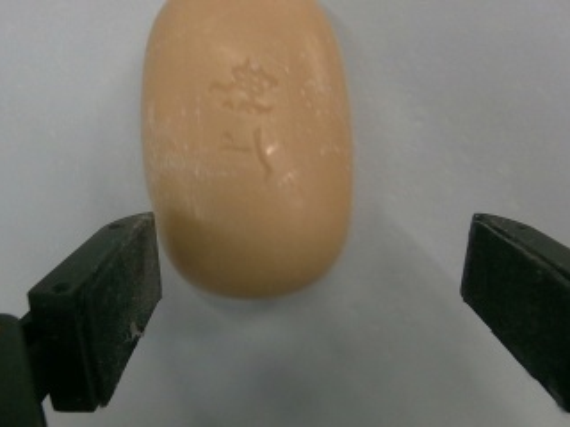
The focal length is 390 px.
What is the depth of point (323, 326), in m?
0.123
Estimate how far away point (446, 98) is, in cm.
12.4
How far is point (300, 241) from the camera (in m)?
0.099
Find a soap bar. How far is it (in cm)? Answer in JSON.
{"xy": [248, 139], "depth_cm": 9.6}
